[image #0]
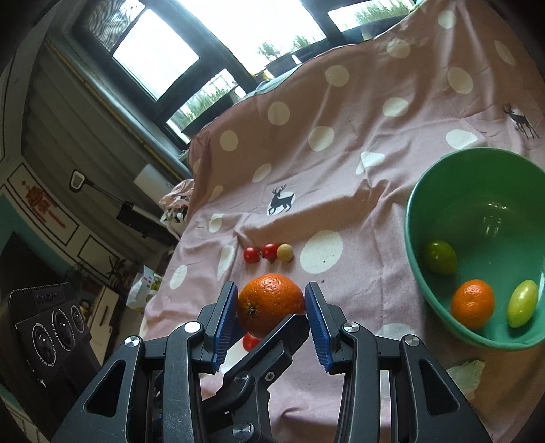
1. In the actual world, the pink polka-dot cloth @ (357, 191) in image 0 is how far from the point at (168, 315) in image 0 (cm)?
The distance is about 45.3cm.
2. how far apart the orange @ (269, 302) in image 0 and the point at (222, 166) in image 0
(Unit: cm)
~62.8cm
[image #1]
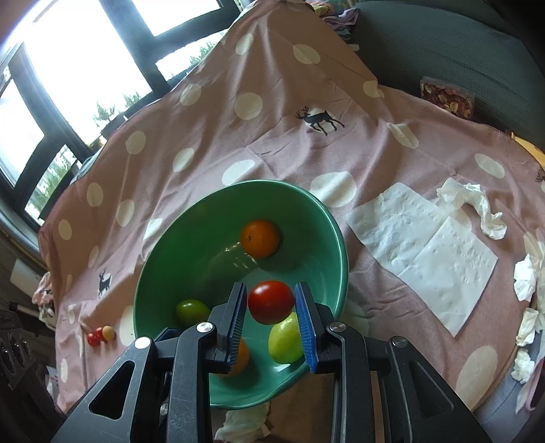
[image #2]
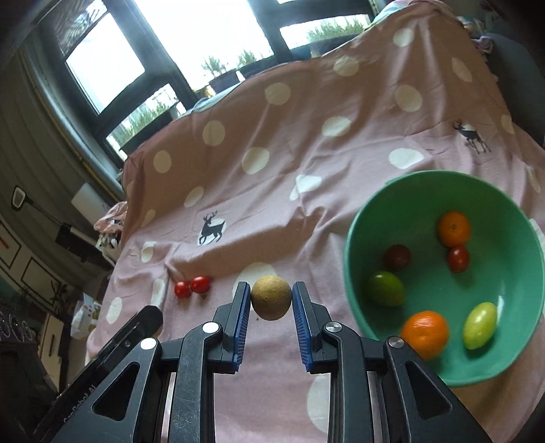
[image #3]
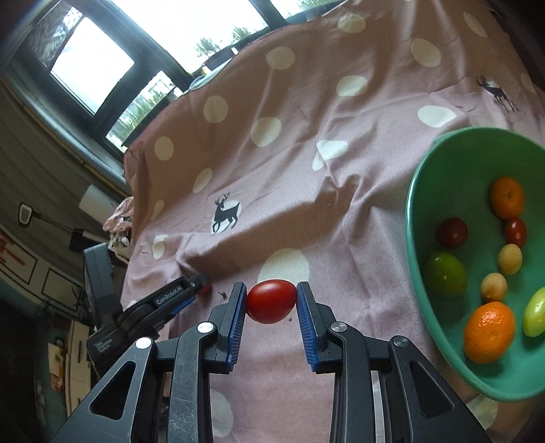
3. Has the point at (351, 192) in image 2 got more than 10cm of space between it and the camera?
yes
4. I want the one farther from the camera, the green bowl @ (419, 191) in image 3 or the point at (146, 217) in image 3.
The point at (146, 217) in image 3 sits farther back.
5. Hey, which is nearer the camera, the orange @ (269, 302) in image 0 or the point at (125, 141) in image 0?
the orange @ (269, 302) in image 0
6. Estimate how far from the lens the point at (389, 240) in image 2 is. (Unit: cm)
20.1cm.
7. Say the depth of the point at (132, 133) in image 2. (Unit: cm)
It's about 102.5cm away.
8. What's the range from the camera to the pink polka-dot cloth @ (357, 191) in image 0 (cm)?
27.2cm or so.
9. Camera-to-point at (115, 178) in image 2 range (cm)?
I'd estimate 98.5cm.
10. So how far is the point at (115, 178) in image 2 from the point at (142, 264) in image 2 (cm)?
They're about 93.7cm apart.
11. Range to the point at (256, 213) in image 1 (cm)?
The camera is 22.0cm from the point at (256, 213) in image 1.
